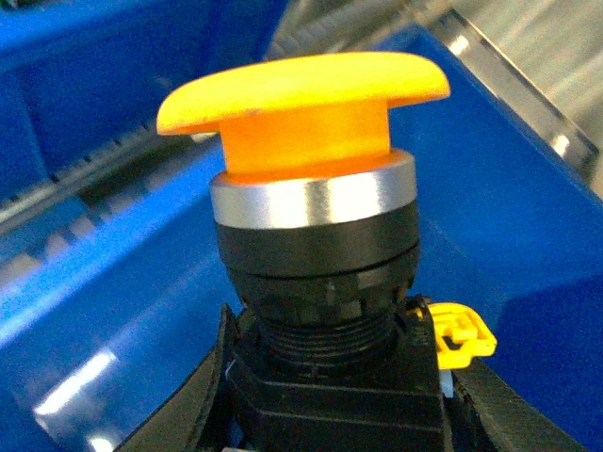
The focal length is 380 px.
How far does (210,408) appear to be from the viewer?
6.5cm

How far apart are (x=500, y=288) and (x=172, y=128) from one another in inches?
19.93

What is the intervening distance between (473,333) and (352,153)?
0.156ft

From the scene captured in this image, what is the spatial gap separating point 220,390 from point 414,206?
4.9 cm

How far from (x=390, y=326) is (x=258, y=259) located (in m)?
0.029

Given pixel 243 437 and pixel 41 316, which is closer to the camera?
pixel 243 437

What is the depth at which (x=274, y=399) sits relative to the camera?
0.213 feet

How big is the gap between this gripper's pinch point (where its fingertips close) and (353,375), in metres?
0.034

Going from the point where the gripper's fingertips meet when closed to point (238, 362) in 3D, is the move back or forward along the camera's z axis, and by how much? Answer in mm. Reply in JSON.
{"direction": "back", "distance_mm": 27}

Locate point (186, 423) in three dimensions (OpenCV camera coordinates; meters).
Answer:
(-0.019, 0.032, 0.062)

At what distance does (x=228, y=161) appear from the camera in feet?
0.221

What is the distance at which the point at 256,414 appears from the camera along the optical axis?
0.065 metres

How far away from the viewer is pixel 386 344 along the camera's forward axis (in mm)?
71

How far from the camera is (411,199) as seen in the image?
0.219 ft

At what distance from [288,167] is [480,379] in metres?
0.054

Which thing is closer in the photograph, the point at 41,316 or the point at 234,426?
the point at 234,426

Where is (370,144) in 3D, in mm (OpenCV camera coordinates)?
(12, -15, 63)

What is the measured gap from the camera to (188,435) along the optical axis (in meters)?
0.060

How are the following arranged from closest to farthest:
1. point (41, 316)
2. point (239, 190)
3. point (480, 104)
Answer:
point (239, 190) → point (41, 316) → point (480, 104)

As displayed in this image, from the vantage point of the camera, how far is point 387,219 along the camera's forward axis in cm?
6.2

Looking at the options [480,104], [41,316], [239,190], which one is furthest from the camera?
[480,104]

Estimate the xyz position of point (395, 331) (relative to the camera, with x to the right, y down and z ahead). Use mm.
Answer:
(19, 21, 76)

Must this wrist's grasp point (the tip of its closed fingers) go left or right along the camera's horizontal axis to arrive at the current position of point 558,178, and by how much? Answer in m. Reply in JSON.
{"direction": "right", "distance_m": 0.247}

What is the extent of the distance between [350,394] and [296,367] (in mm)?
11

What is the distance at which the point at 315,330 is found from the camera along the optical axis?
6.5cm

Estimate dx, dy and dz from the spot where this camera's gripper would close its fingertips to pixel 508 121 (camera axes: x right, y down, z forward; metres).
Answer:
(0.196, -0.131, 0.267)
